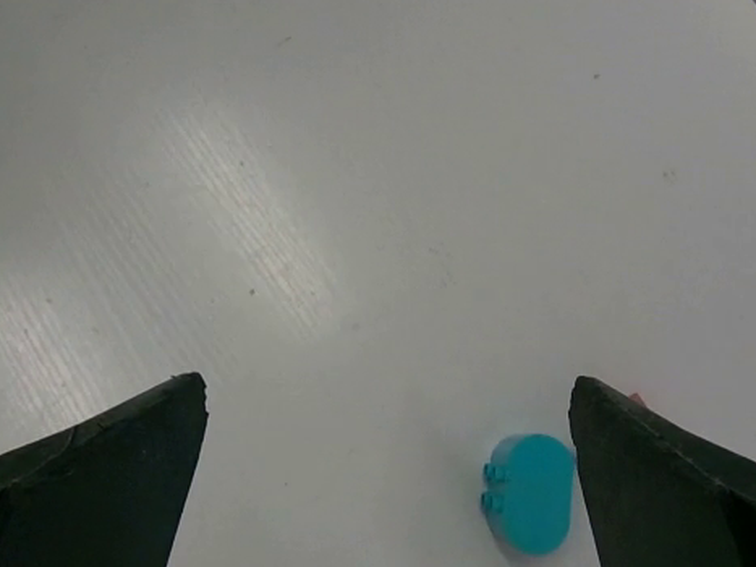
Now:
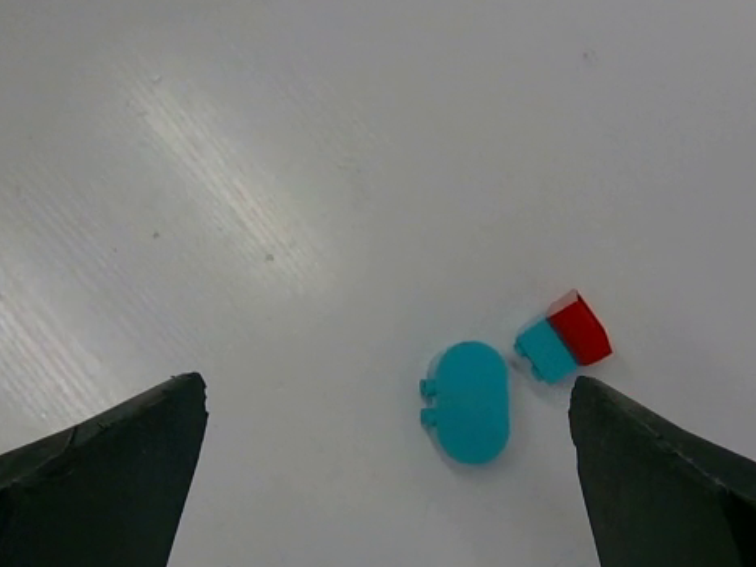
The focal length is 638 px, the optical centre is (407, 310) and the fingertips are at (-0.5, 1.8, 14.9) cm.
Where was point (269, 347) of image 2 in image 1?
[343, 413]
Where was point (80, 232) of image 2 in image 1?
[178, 278]
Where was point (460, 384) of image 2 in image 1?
[526, 474]
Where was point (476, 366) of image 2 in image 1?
[544, 459]
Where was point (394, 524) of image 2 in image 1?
out of view
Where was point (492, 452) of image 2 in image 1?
[551, 545]
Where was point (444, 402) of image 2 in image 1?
[507, 489]
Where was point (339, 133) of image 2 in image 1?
[434, 218]
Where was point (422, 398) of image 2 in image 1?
[484, 482]
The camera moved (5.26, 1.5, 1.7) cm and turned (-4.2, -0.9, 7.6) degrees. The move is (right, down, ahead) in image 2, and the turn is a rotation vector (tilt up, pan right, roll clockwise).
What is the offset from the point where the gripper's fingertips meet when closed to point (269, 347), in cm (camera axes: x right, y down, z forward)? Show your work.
Same point in image 1: (343, 413)
Lens distortion: small
With the camera's turn undone = (343, 413) rotated by (4.2, 0.9, -7.6) degrees = (365, 372)
Disparity in x = 365 - 269 = 96 px
Pixels from centre = 365 - 407 = -42 px
Depth = (focal length · move right - pixels from centre · move ahead) / disparity = (638 · 5.26 - (-42) · 1.7) / 96 = (3355.88 - (-71.4)) / 96 = 3427.28 / 96 = 35.7 cm
Right of the camera = (x - centre x) · depth / focal length = (269 - 407) · 35.7 / 638 = -7.7 cm
Down from the camera = (y - centre y) · depth / focal length = (347 - 310) · 35.7 / 638 = 2.1 cm
From the fingertips = (right, down, depth) - fingertips = (-7.7, 2.1, 35.7) - (-0.5, 1.8, 14.9) = (-7.2, 0.3, 20.8) cm
Between the fingers? no
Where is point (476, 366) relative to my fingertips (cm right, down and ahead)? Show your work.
Same point in image 1: (544, 459)
Lens distortion: small
With the camera's turn undone = (544, 459) rotated by (4.2, 0.9, -7.6) degrees = (568, 391)
Disparity in x = 568 - 476 = 92 px
Pixels from centre = 568 - 407 = 161 px
Depth = (focal length · move right - pixels from centre · move ahead) / disparity = (638 · 5.26 - 161 · 1.7) / 92 = (3355.88 - 273.7) / 92 = 3082.18 / 92 = 33.5 cm
Right of the camera = (x - centre x) · depth / focal length = (476 - 407) · 33.5 / 638 = 3.6 cm
Down from the camera = (y - centre y) · depth / focal length = (366 - 310) · 33.5 / 638 = 2.9 cm
From the fingertips = (right, down, depth) - fingertips = (3.6, 2.9, 33.5) - (-0.5, 1.8, 14.9) = (4.1, 1.1, 18.6) cm
Between the fingers? no
